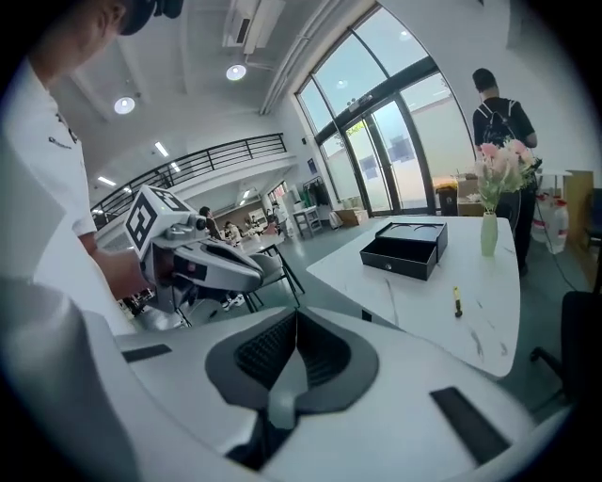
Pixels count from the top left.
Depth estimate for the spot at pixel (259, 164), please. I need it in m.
4.072 meters
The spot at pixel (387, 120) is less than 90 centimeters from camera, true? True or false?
false
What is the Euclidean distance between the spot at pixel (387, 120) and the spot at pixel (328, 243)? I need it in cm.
291.7 centimeters
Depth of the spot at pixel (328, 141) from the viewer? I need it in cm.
357.9 centimeters
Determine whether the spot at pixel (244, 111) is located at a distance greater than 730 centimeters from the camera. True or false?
false
